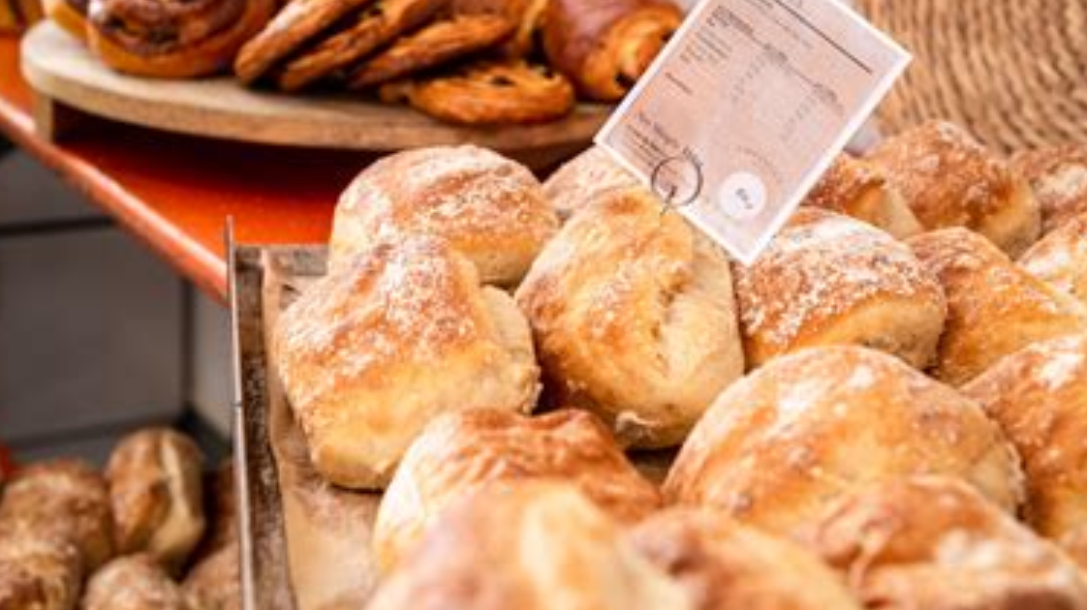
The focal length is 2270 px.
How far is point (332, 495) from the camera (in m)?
0.883
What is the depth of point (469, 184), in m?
0.991
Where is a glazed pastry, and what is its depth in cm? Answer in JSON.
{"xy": [489, 94], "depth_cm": 123.7}
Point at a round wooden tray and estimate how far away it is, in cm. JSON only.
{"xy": [265, 108], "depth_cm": 123.7}
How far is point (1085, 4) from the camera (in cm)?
118.3
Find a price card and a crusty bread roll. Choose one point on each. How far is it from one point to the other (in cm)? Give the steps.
Price card: at (751, 100), depth ≈ 93.5 cm
Crusty bread roll: at (835, 440), depth ≈ 79.9 cm
Difference in the image plane ≈ 13.1 cm
Depth difference = 93.5 − 79.9 = 13.6 cm
Straight-line distance = √(difference in the image plane² + depth difference²) = √(13.1² + 13.6²) = 18.9 cm
